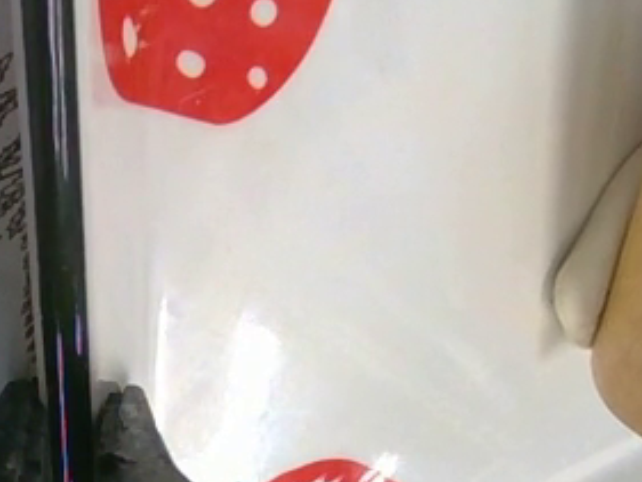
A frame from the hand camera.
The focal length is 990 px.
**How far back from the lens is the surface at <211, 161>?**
14 centimetres

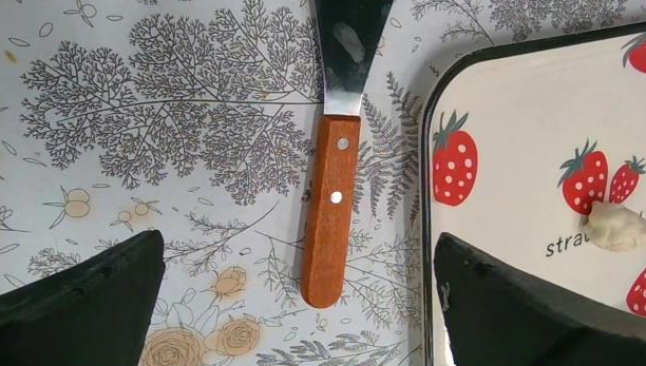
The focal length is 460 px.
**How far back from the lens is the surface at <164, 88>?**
22 centimetres

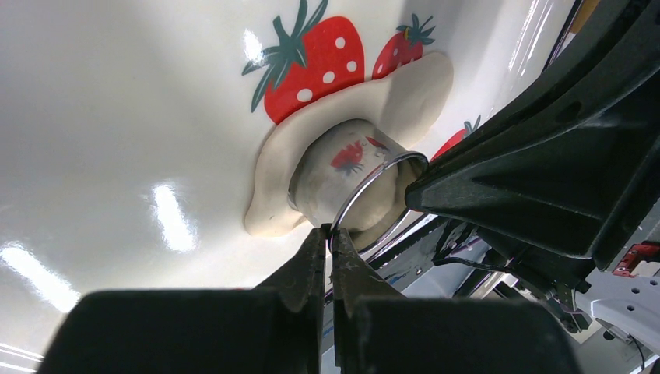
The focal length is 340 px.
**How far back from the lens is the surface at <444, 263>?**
44 centimetres

